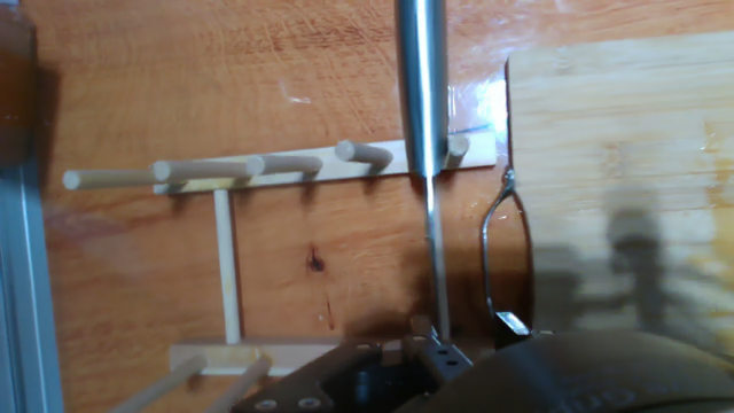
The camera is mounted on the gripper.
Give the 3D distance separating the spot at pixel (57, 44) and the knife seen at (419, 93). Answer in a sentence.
Going straight from the spot at pixel (57, 44) to the knife seen at (419, 93) covers 278 millimeters.
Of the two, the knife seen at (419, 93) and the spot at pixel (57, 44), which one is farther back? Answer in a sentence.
Between the knife seen at (419, 93) and the spot at pixel (57, 44), the one lying at greater depth is the spot at pixel (57, 44).
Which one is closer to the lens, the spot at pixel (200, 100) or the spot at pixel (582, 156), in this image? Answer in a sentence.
Depth-wise, of the spot at pixel (200, 100) and the spot at pixel (582, 156), the nearer is the spot at pixel (582, 156).
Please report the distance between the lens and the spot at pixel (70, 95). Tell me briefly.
The spot at pixel (70, 95) sits 353 millimeters from the camera.
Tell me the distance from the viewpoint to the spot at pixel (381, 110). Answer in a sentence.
The picture puts the spot at pixel (381, 110) at a depth of 319 millimeters.
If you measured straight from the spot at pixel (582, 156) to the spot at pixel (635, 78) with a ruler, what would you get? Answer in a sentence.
The estimated distance from the spot at pixel (635, 78) to the spot at pixel (582, 156) is 49 millimeters.
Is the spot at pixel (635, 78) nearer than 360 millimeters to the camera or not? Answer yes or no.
yes
